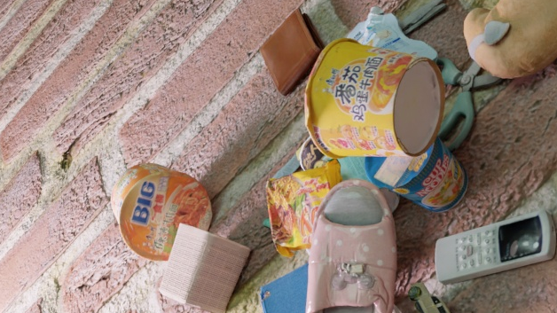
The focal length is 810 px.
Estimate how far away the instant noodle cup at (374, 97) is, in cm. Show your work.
Opposite edges: (304, 97), (445, 97)
Real span across the view ≈ 15.7 cm
Apparent span = 445 - 304 = 141 px
Distance = focal length × real span / apparent span = 810 × 15.7 / 141 = 90.2 cm
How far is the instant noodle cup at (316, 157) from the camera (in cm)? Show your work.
Opposite edges: (297, 149), (399, 201)
Real span across the view ≈ 15.1 cm
Apparent span = √((399 - 297)² + (201 - 149)²) = 114 px
Distance = focal length × real span / apparent span = 810 × 15.1 / 114 = 107.3 cm
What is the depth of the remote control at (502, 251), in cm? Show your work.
Opposite edges: (434, 261), (555, 232)
Real span across the view ≈ 14.4 cm
Apparent span = √((555 - 434)² + (261 - 232)²) = 124 px
Distance = focal length × real span / apparent span = 810 × 14.4 / 124 = 94.1 cm
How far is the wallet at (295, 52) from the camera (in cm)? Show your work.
Opposite edges: (314, 27), (270, 75)
Real span across the view ≈ 10.7 cm
Apparent span = √((314 - 270)² + (75 - 27)²) = 65 px
Distance = focal length × real span / apparent span = 810 × 10.7 / 65 = 133.3 cm
